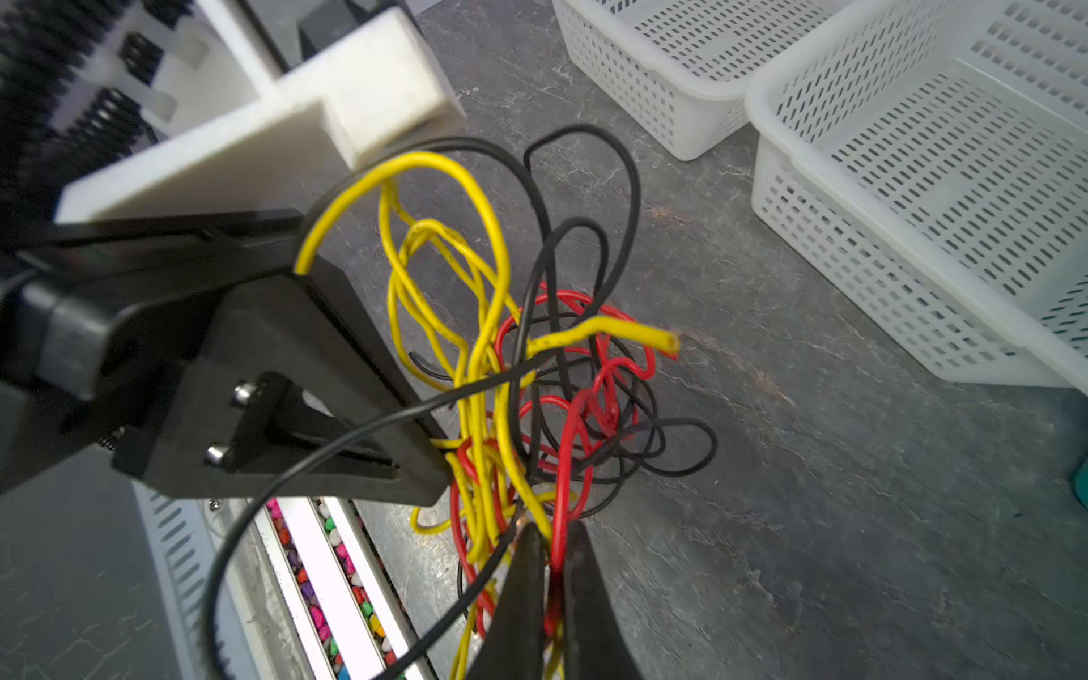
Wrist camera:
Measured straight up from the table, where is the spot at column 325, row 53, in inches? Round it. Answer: 10 in
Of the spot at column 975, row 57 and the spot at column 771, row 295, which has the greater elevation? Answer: the spot at column 975, row 57
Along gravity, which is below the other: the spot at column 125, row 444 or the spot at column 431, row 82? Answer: the spot at column 125, row 444
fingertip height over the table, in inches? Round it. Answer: 8 in
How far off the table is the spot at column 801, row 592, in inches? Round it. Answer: 0 in
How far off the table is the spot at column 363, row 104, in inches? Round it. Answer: 9 in
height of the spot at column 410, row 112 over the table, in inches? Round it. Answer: 9 in
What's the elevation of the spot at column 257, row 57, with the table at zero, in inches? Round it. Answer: 10 in
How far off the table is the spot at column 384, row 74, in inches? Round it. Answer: 9 in
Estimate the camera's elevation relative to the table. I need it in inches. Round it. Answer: 12 in
